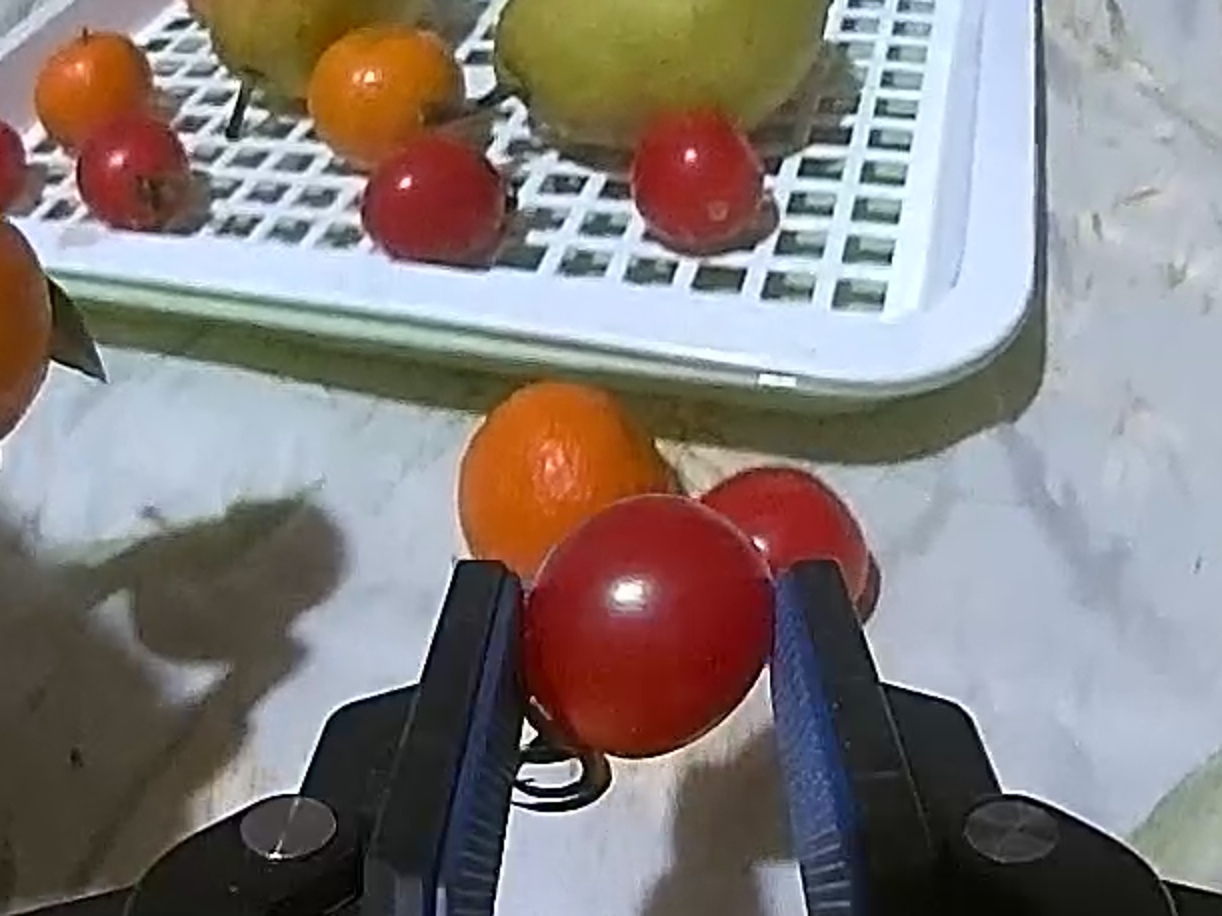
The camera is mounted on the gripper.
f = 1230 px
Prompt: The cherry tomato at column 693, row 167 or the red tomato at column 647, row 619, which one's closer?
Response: red tomato

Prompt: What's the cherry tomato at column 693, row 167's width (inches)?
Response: 1.1

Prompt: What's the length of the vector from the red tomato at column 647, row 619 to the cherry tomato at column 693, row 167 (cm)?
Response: 16.6

